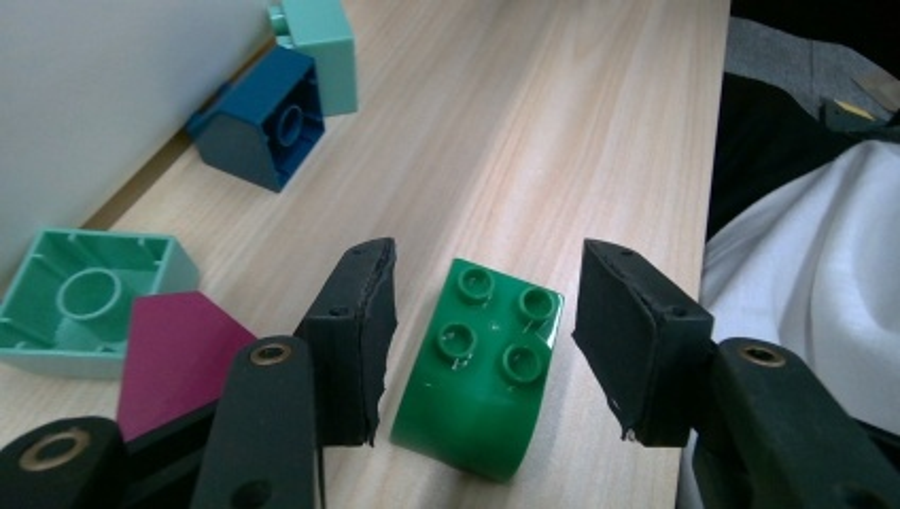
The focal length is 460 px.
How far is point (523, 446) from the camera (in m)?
0.108
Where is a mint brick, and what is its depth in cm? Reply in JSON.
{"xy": [90, 295], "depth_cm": 11.0}
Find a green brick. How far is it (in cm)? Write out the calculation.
Pixel: (482, 367)
Endpoints: (450, 464), (514, 279)
Size in the image = sqrt((514 - 450)^2 + (464 - 279)^2) = 196 px
True size ≈ 4.9 cm
Depth = focal length * true size / size in the image = 460 * 4.9 / 196 = 11.5 cm
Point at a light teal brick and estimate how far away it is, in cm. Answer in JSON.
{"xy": [319, 37], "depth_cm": 14.4}
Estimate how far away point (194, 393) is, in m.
0.090
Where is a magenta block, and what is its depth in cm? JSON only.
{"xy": [175, 355], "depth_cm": 9.3}
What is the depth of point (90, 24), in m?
0.104
